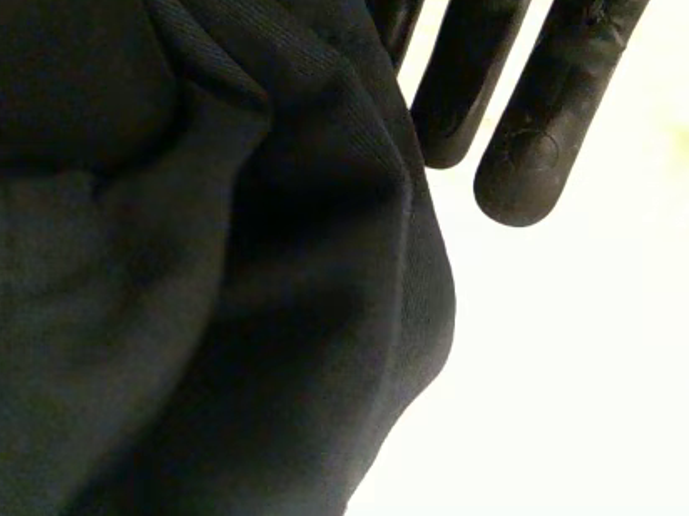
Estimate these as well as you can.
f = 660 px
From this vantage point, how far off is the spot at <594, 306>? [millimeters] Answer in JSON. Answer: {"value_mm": 578}
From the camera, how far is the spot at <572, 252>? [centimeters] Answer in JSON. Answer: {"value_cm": 57.6}
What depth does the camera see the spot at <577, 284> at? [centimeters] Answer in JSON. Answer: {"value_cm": 58.0}
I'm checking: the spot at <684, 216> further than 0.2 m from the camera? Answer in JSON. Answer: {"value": true}
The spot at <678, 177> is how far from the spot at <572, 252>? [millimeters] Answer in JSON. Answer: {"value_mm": 102}
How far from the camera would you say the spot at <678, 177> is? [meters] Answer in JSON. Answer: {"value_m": 0.533}
